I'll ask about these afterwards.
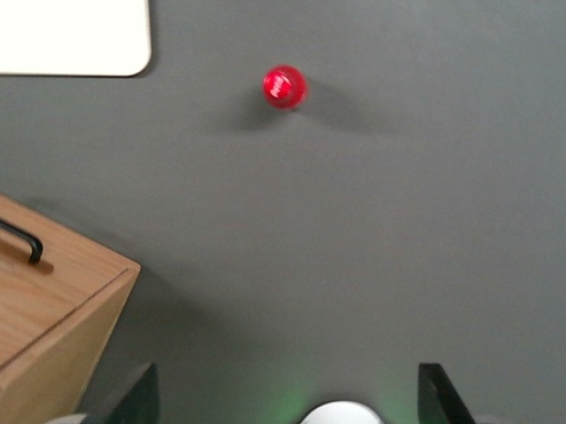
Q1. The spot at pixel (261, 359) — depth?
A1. Roughly 73.1 cm.

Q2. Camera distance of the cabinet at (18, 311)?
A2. I'd say 49.2 cm.

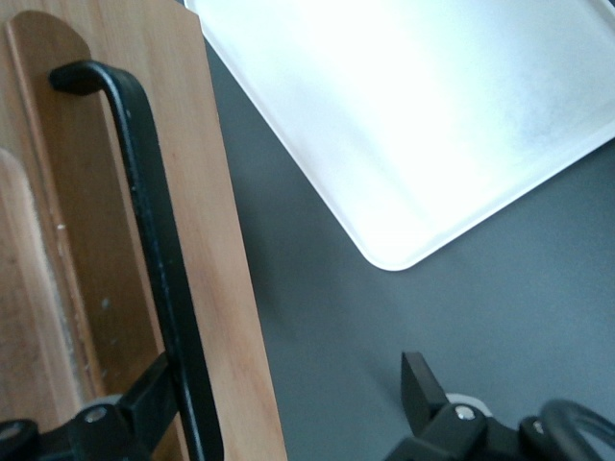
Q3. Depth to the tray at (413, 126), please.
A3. Looks like 34.5 cm.

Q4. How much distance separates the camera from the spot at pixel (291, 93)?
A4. 38.0 cm from the camera.

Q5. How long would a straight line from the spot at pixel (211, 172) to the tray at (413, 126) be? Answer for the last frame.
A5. Just about 21.5 cm.

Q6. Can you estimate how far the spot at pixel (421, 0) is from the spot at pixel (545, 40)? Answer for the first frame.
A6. My estimate is 17.9 cm.

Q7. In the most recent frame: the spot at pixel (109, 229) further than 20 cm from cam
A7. no

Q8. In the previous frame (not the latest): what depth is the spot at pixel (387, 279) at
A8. It's roughly 68.4 cm from the lens.

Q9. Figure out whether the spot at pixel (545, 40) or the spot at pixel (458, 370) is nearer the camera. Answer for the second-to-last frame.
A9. The spot at pixel (545, 40) is closest.

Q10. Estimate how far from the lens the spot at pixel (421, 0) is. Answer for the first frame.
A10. It's 58.6 cm away.

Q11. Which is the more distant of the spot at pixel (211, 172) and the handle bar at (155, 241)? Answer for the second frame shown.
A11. The spot at pixel (211, 172) is the farther one.

